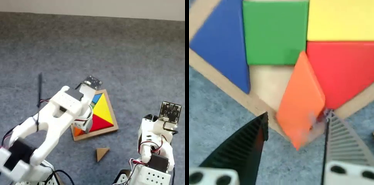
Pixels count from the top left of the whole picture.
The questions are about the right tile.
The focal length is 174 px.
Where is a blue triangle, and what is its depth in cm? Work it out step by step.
Location: (221, 42)
Endpoints: (193, 50), (244, 45)
Apparent size = √((244 − 193)² + (50 − 45)²) = 51 px
Actual size ≈ 3.2 cm
Distance = focal length × actual size / apparent size = 174 × 3.2 / 51 = 10.9 cm
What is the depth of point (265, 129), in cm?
11.9
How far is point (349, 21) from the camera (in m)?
0.096
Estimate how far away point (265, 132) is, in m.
0.120
